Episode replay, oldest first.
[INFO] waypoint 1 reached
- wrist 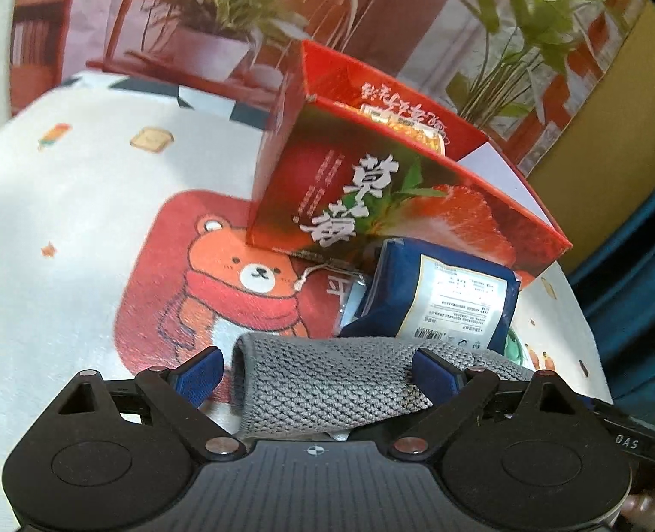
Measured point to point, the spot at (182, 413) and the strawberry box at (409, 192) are 17.2 cm apart.
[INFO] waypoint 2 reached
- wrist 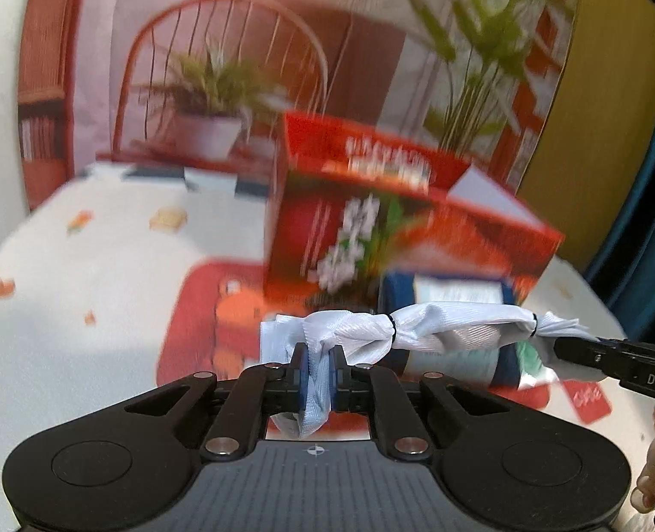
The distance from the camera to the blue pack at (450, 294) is 23.6 cm.
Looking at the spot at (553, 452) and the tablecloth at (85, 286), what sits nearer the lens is the spot at (553, 452).
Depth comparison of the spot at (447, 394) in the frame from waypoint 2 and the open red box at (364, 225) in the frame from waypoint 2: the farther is the open red box at (364, 225) in the frame from waypoint 2.
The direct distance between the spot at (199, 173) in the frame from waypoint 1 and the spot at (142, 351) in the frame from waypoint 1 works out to 16.4 cm.
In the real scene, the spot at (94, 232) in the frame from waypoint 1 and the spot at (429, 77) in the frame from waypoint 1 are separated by 54.6 cm, point to point.
